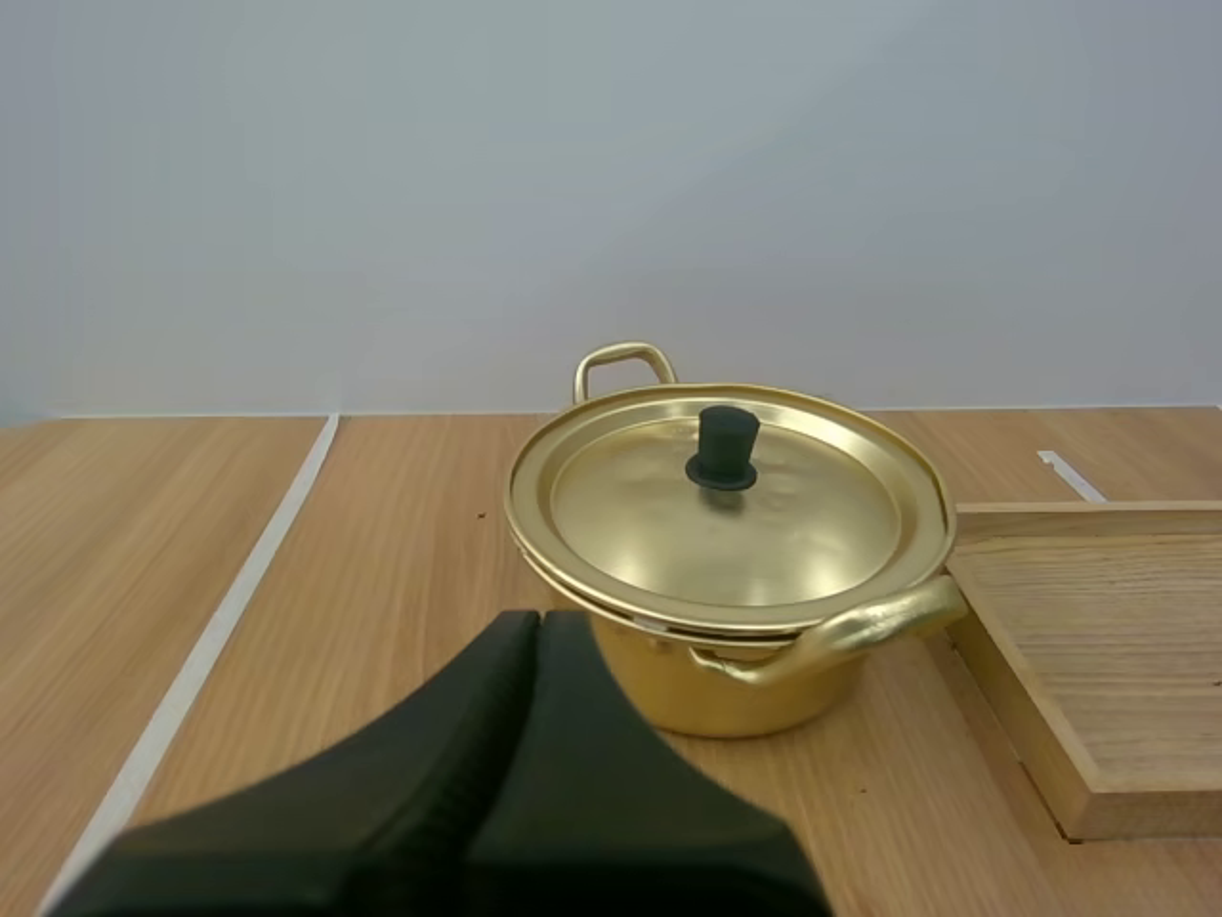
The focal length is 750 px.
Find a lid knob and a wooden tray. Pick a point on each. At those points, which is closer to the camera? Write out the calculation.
Lid knob: pixel (718, 467), depth ≈ 28.0 cm
Wooden tray: pixel (1089, 644), depth ≈ 30.8 cm
Compare the depths: 28.0 < 30.8
Closer: lid knob
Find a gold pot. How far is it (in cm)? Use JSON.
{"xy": [749, 535], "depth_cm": 26.0}
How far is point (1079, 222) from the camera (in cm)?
45.3
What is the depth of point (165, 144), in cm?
40.2
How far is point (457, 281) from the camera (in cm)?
45.1
